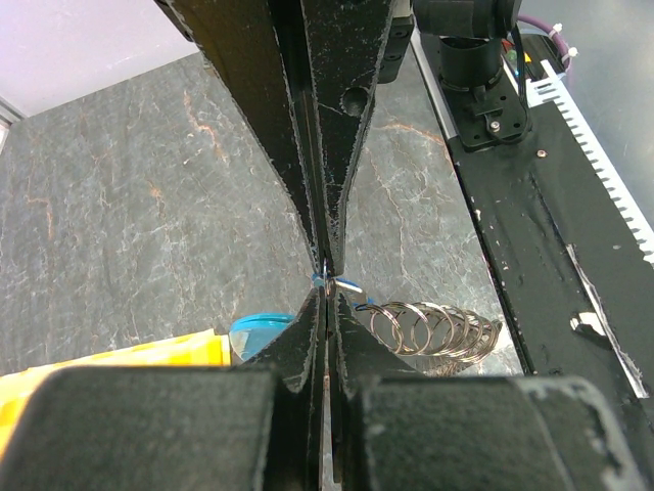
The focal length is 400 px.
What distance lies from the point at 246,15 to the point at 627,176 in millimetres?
390

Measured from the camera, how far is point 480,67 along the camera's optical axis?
0.401m

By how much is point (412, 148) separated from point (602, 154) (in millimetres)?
179

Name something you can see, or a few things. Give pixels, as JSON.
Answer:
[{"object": "curved bright-blue tag", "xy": [265, 330]}, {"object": "keyring", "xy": [429, 327]}]

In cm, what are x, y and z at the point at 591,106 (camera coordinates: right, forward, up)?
(25.8, 39.6, 14.0)

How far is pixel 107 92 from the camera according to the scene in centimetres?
66.9

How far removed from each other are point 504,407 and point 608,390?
1.092ft

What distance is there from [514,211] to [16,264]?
0.629 meters

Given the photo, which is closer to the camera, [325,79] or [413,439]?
[413,439]

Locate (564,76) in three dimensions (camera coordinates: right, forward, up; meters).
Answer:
(0.246, 0.420, 0.181)

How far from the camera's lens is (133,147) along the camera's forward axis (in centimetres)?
58.1

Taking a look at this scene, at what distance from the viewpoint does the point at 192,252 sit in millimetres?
462

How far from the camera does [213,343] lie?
386 mm

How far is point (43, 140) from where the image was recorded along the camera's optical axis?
662mm

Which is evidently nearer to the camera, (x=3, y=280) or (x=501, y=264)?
(x=501, y=264)

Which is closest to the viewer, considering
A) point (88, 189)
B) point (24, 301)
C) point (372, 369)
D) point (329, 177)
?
point (372, 369)

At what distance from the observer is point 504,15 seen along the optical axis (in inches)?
13.11

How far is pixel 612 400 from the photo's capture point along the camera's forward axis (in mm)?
287
